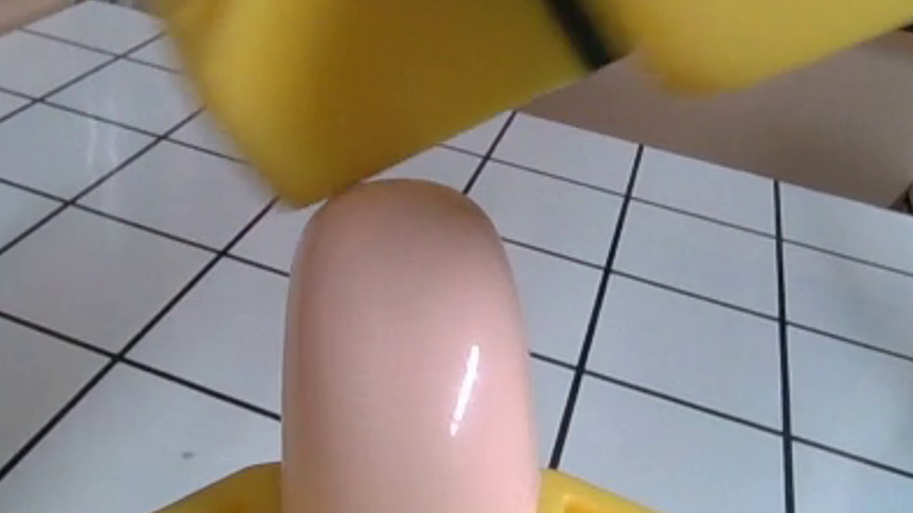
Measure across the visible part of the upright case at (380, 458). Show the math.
Physical span ≈ 1.9 cm
Endpoints: (282, 458), (535, 458)
Span in the image = 535 - 282 = 253 px
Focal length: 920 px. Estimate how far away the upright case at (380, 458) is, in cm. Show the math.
Depth = focal length · physical span / span in the image = 920 · 1.9 / 253 = 6.9 cm
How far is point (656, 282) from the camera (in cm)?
53.8
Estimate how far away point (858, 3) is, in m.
0.055
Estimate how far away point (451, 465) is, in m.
0.065
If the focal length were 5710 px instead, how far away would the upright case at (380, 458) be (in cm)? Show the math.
Depth = focal length · physical span / span in the image = 5710 · 1.9 / 253 = 42.9 cm
